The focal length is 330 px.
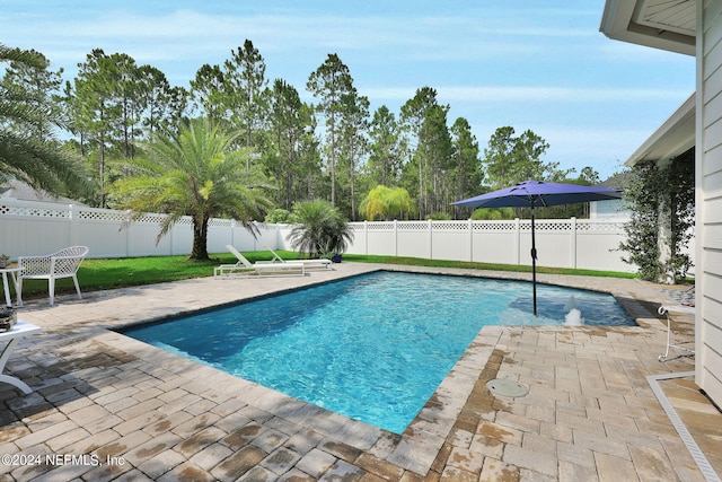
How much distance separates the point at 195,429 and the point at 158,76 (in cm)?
2844

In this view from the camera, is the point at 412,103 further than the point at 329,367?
Yes

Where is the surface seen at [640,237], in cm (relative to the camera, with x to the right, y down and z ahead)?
(785, -10, 939)

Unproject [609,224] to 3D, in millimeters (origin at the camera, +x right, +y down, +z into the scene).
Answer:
(8447, -575, 11336)

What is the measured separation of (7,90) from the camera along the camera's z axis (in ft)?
22.3

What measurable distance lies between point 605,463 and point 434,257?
13.7m

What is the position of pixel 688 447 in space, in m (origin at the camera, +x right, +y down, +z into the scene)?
(2.02, 1.27, 2.06)

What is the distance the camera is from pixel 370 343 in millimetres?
5043

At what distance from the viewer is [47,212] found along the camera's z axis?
11078 millimetres

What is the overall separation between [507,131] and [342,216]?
3111 cm

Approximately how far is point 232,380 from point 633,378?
374 cm

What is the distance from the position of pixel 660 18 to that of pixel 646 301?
18.3 feet

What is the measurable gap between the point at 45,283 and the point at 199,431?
8527 mm

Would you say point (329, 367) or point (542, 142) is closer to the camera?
point (329, 367)

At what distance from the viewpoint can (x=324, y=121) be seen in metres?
25.6

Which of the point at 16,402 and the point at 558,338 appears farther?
the point at 558,338

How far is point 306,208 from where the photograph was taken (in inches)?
558

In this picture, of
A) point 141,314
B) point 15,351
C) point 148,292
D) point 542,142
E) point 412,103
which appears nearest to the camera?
point 15,351

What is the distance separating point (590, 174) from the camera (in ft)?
150

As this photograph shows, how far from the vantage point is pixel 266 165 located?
28.0 metres

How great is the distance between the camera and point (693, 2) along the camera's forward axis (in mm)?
2801

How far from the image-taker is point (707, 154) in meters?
2.68

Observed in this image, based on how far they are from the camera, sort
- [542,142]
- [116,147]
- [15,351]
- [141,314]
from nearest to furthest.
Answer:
1. [15,351]
2. [141,314]
3. [116,147]
4. [542,142]
